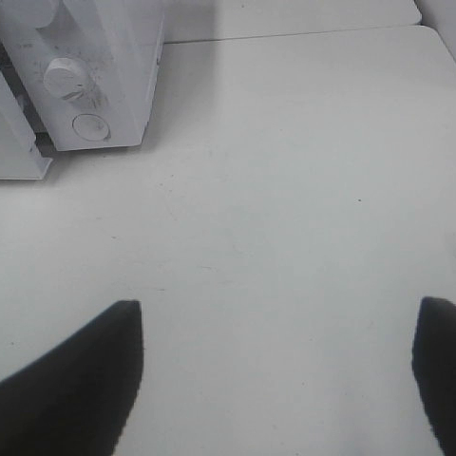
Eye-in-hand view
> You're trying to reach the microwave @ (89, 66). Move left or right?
Left
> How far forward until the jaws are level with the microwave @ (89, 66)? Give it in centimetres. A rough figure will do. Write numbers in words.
Thirty-seven centimetres
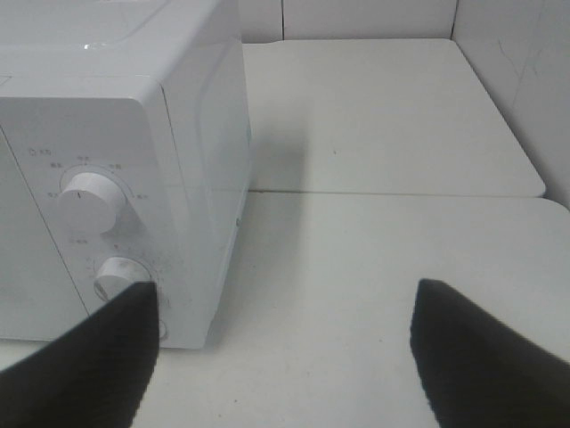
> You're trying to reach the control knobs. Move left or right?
Left
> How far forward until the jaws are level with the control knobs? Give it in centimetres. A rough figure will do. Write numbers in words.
Sixteen centimetres
